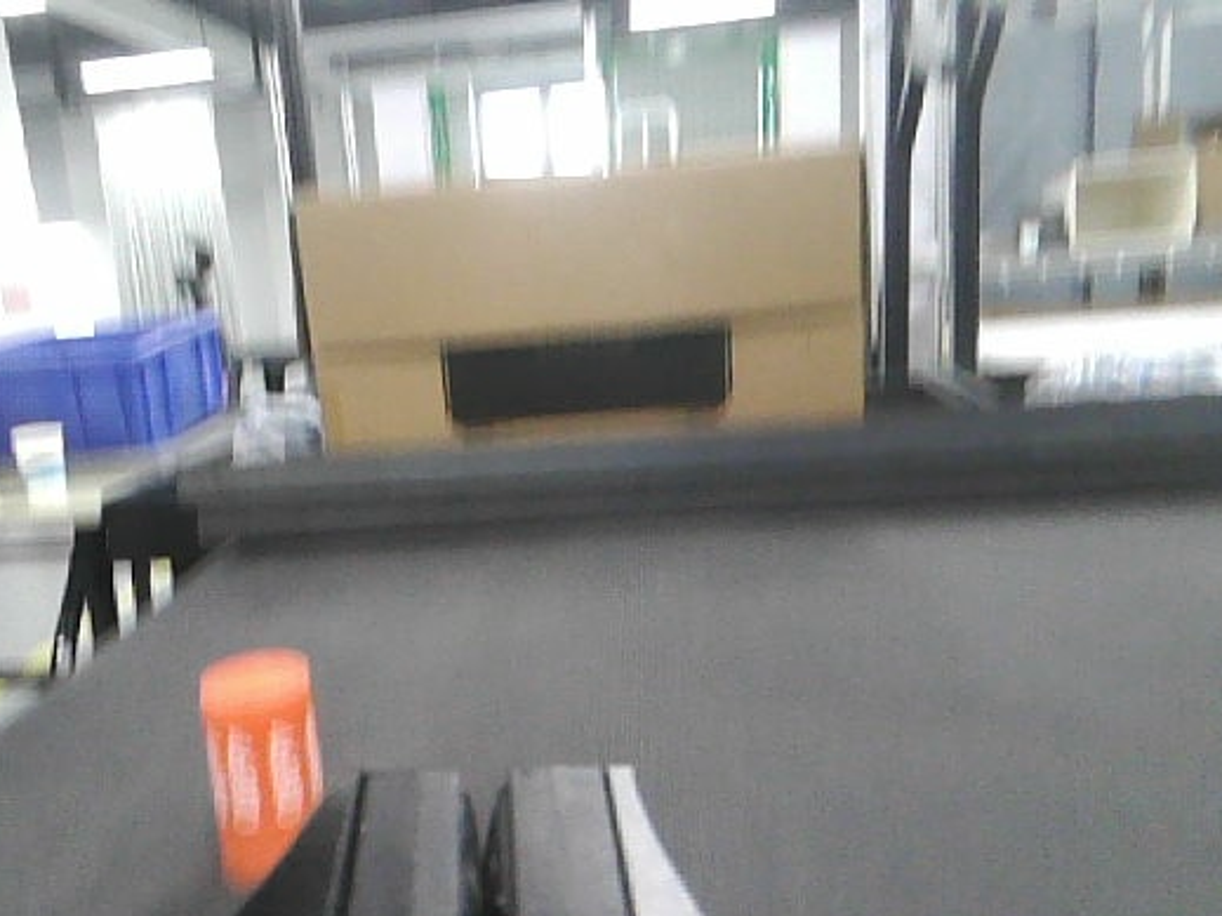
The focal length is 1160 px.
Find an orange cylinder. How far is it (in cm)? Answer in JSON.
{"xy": [260, 764], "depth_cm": 45.4}
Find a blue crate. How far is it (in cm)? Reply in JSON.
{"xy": [93, 385], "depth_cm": 167.7}
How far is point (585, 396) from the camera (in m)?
1.00
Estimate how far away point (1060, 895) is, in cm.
41.3
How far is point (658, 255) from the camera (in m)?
0.98
